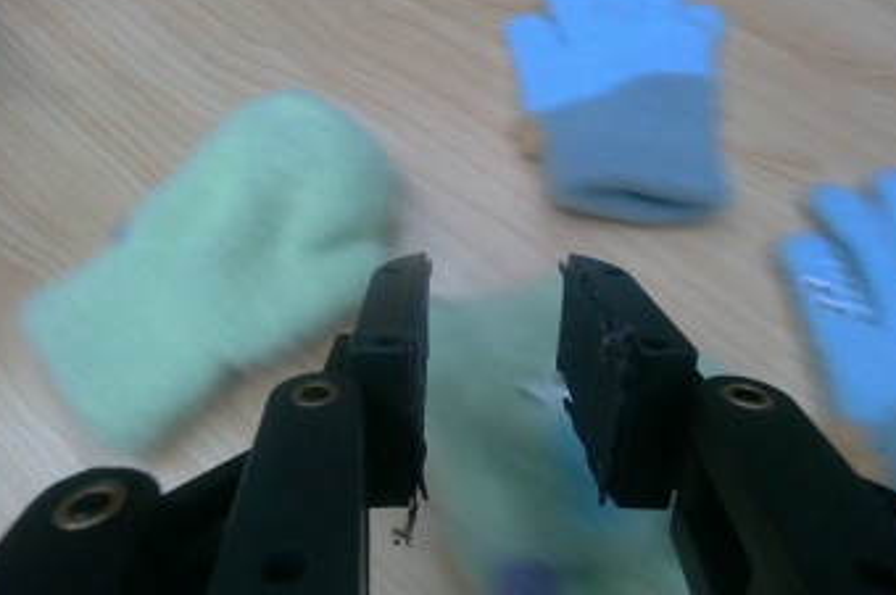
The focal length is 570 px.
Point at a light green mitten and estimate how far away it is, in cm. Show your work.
Location: (249, 254)
Endpoints: (75, 409), (370, 138)
Size in the image = sqrt((370 - 75)^2 + (409 - 138)^2) = 401 px
Actual size: about 10.8 cm
Depth = focal length * actual size / size in the image = 570 * 10.8 / 401 = 15.4 cm
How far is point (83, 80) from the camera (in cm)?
22.5
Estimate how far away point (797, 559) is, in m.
0.05
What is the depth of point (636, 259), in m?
0.18
